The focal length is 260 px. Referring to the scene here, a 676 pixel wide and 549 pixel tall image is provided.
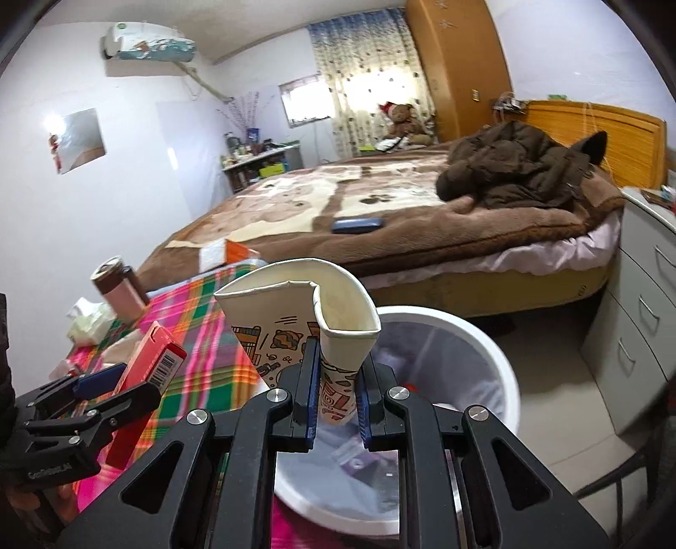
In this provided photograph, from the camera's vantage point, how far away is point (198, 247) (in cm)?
84.7

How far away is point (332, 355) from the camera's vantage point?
0.288 ft

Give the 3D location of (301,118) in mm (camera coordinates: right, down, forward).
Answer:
(-302, -1688, 2315)

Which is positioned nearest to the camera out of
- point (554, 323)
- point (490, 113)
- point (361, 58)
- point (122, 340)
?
point (122, 340)

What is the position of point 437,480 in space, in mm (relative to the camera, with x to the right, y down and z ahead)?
(24, 45, 43)

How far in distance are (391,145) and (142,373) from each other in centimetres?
238.1

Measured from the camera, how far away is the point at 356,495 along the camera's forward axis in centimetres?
20.6

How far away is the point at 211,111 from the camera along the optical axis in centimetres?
205.4

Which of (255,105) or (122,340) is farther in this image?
(255,105)

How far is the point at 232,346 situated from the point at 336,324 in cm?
24.9

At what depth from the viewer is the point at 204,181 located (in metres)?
2.037

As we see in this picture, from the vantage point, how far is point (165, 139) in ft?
5.077

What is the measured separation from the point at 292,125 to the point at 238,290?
2.791 meters

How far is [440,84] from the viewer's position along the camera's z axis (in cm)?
145.4

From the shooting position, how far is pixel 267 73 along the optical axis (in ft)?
6.690

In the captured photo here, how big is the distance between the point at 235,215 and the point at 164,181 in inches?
41.91

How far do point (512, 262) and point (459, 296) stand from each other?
0.153 m

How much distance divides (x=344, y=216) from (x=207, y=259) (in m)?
0.429

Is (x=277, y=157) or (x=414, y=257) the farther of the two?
(x=277, y=157)

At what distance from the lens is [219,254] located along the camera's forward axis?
53.5 cm

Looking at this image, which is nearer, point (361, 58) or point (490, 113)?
point (490, 113)

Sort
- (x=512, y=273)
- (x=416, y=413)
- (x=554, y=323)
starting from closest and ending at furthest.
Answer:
(x=416, y=413), (x=512, y=273), (x=554, y=323)

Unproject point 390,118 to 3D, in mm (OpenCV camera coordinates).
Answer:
(566, -1549, 2102)
